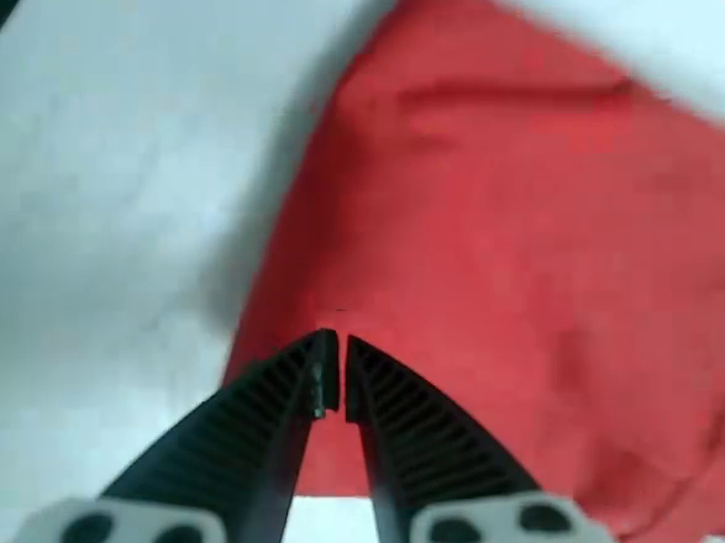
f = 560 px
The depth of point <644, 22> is 15.5 centimeters.
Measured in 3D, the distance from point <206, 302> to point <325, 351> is 6.6 centimeters.
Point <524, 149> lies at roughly 16.6 centimeters from the camera.
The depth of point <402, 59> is 15.4 centimeters.
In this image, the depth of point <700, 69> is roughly 15.9 centimeters.
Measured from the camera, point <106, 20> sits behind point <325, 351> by 2.5 centimeters.
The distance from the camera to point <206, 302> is 17.6 centimeters.
